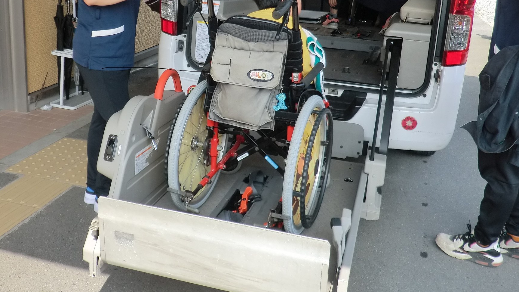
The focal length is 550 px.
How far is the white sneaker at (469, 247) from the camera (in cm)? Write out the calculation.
Edges: (435, 240), (502, 257)
Actual size across the view ≈ 32.1 cm
Apparent size = √((502 - 435)² + (257 - 240)²) = 69 px
Distance = focal length × actual size / apparent size = 550 × 32.1 / 69 = 255.9 cm
